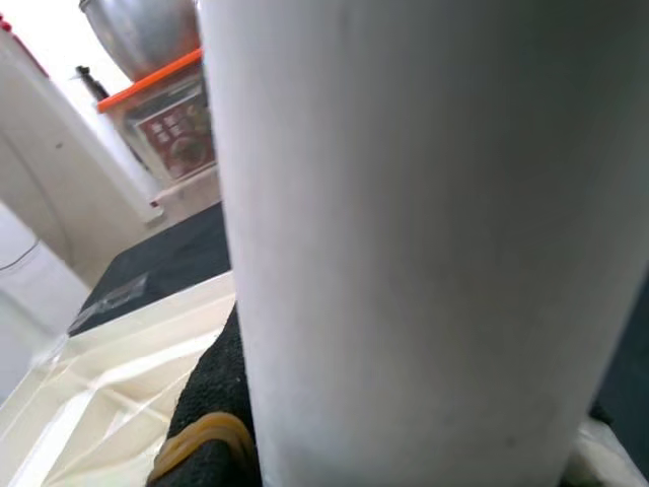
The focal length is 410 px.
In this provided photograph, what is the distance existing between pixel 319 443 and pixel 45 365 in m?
0.522

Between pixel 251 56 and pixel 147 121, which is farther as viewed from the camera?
pixel 147 121

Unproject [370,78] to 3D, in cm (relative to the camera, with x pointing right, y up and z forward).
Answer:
(0.5, 1.6, 4.0)

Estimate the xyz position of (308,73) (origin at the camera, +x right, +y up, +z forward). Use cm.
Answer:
(-0.2, 1.7, 4.2)

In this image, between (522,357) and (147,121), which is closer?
(522,357)

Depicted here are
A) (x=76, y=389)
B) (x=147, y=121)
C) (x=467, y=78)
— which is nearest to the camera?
(x=467, y=78)

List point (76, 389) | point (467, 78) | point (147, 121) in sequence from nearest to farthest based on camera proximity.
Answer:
point (467, 78), point (76, 389), point (147, 121)

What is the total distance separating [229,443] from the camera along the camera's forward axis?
67mm

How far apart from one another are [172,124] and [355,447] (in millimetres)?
1042

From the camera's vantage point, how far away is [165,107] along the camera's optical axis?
0.983 meters

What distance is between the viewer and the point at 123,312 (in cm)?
57.0

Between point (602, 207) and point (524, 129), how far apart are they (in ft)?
0.043

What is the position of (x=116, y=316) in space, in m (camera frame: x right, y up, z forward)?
(-0.291, -0.108, 0.570)

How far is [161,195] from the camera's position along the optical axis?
101.7cm

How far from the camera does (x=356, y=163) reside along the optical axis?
4.3cm

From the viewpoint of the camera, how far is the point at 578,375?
56 millimetres

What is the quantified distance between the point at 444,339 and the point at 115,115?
44.70 inches

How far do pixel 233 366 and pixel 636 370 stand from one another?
240mm

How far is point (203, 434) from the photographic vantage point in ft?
0.218

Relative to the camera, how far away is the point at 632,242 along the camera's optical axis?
4.7 centimetres

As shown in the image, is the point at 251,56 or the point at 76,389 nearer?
the point at 251,56

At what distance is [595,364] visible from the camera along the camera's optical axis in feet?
0.186
